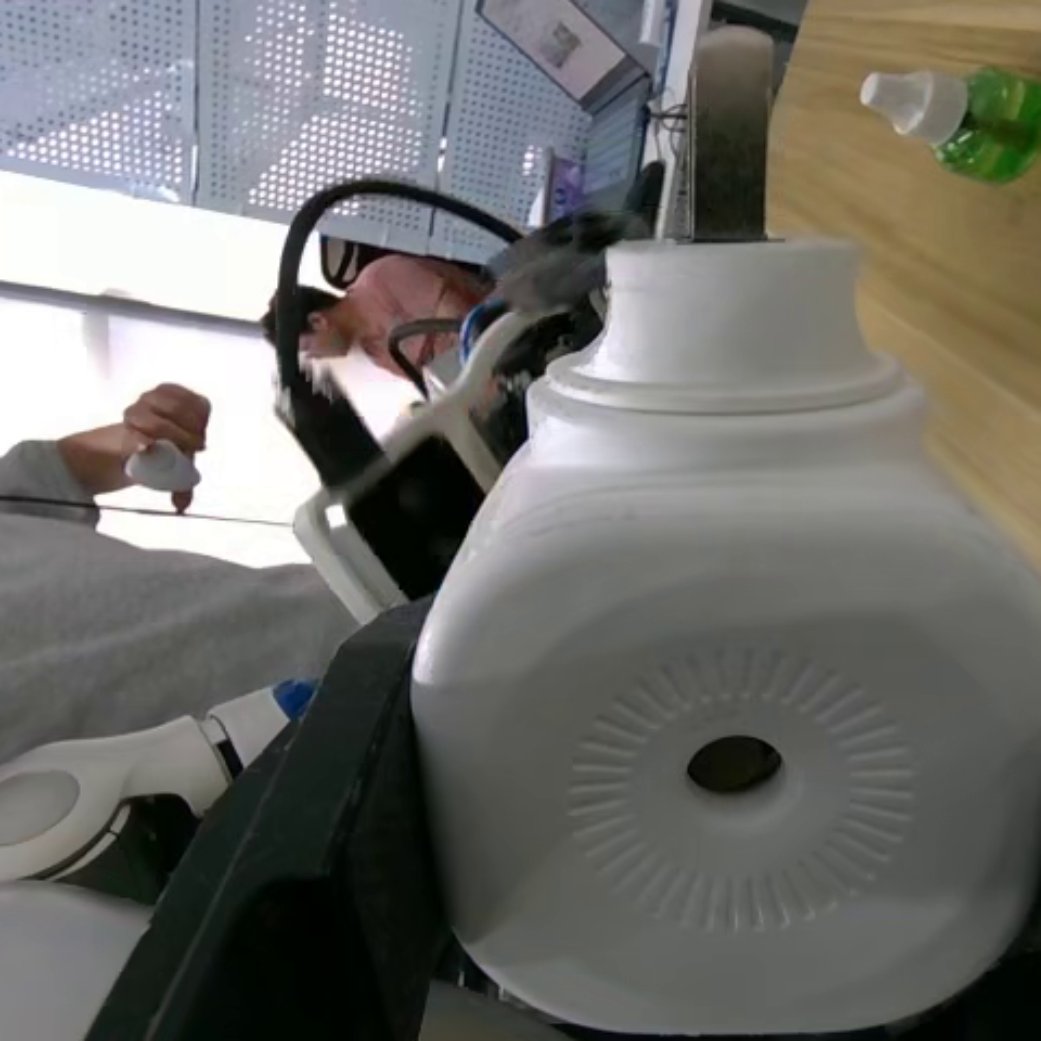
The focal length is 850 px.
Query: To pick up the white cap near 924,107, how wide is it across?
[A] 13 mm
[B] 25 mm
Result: [B]
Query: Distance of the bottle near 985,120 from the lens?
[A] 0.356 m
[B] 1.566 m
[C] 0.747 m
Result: [A]
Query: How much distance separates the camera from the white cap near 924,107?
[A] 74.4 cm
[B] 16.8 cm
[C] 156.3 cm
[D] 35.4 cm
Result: [D]
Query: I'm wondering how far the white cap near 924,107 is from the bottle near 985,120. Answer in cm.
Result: 2.7 cm
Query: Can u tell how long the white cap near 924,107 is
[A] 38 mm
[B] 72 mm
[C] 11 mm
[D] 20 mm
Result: [A]
